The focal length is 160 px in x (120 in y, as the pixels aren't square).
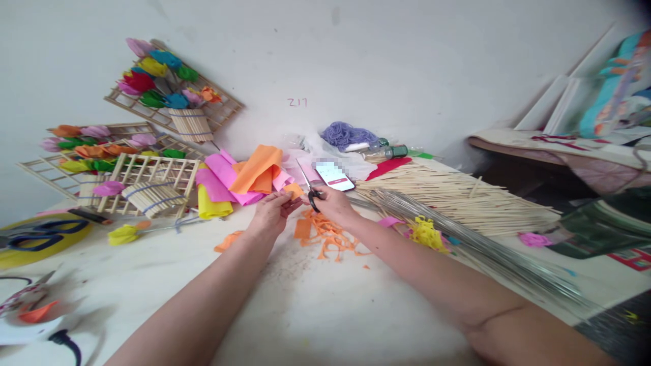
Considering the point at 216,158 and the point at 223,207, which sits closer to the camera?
the point at 223,207

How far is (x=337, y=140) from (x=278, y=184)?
1.003ft

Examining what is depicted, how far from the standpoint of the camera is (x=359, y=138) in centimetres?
57.5

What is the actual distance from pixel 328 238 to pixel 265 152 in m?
0.379

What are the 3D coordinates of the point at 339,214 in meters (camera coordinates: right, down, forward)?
(0.031, 0.071, 0.255)

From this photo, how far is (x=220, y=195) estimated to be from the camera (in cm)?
39.5

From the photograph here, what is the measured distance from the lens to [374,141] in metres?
0.567

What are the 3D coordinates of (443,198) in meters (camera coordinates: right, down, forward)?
(0.308, 0.056, 0.396)

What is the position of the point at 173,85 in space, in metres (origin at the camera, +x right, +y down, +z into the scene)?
(-0.371, -0.323, 0.403)

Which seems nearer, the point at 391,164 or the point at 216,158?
the point at 216,158

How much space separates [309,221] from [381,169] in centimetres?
32.1

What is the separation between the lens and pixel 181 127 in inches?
17.29

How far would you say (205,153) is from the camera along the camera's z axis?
21.65 inches

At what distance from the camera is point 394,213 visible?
363 mm

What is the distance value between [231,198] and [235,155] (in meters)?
0.283

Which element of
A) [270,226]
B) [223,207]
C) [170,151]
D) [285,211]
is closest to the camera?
[270,226]

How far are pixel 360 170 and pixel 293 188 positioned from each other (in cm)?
24.1

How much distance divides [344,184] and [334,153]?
0.635ft

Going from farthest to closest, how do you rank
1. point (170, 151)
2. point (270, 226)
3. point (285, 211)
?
point (170, 151) → point (285, 211) → point (270, 226)

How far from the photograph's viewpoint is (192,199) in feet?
1.309

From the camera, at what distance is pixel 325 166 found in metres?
0.507

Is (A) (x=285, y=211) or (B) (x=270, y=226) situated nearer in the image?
(B) (x=270, y=226)

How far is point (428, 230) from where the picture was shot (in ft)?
0.928
